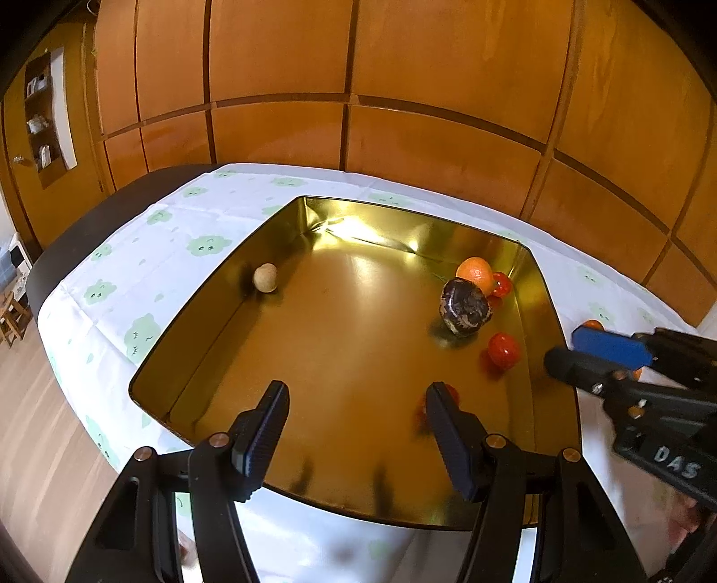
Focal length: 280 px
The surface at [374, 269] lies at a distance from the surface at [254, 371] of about 0.160 m.
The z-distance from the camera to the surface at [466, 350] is 0.227 m.
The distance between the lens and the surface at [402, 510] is 0.137 m.
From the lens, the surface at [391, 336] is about 0.232 m away.
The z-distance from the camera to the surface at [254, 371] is 0.197 m.
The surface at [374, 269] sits 0.288 m from the camera.
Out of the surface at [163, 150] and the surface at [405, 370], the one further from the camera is the surface at [163, 150].
